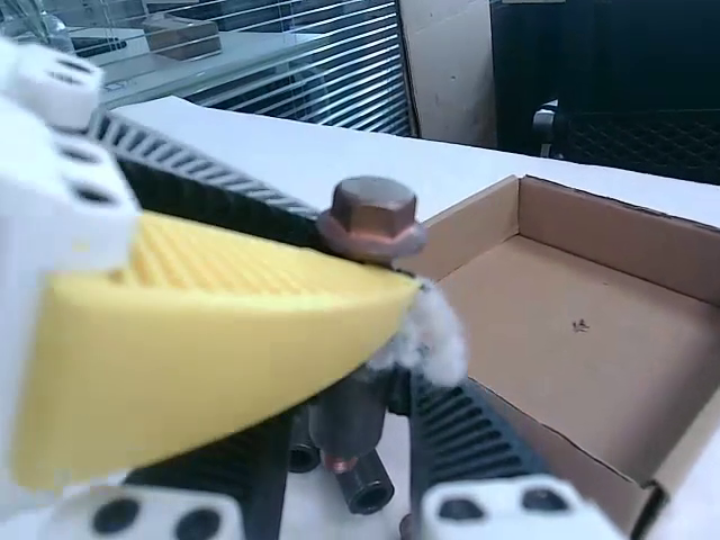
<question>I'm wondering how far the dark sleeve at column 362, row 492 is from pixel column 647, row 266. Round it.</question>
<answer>About 20 centimeters</answer>
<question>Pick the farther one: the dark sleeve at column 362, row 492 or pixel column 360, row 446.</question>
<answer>The dark sleeve at column 362, row 492</answer>
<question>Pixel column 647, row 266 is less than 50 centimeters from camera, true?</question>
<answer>Yes</answer>
